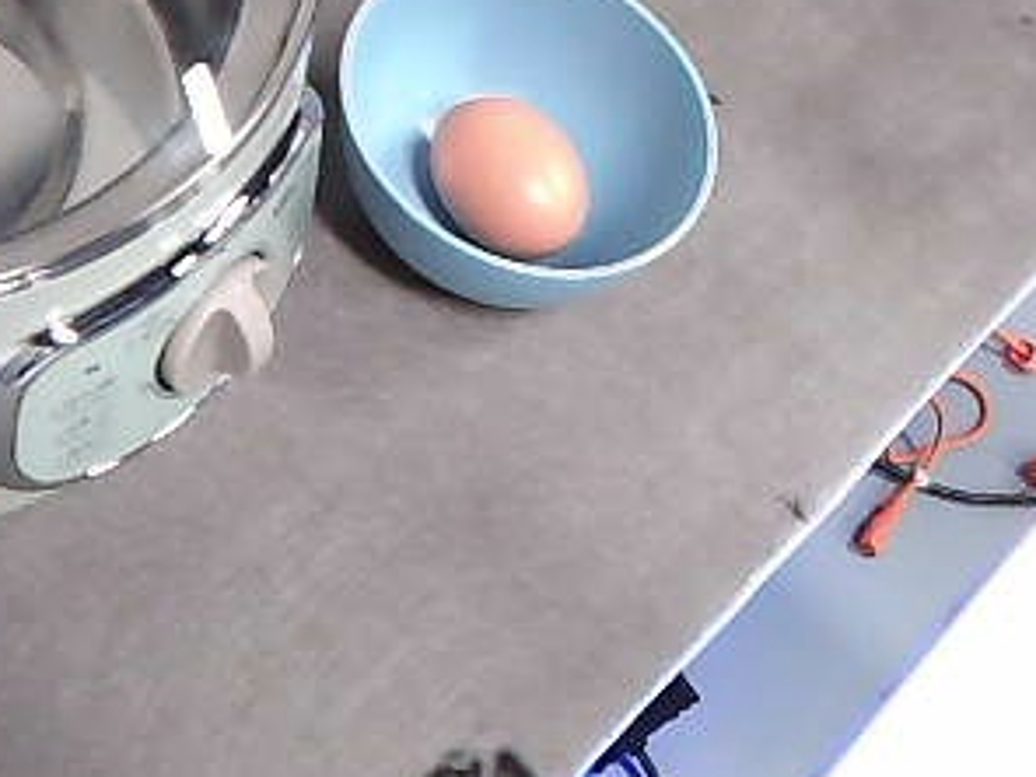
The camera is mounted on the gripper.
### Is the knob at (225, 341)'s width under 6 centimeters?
yes

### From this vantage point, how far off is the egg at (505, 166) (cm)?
It's about 47.6 centimeters away.

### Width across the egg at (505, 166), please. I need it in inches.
Something like 1.9 inches.

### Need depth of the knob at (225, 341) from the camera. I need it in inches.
Its depth is about 14.9 inches.

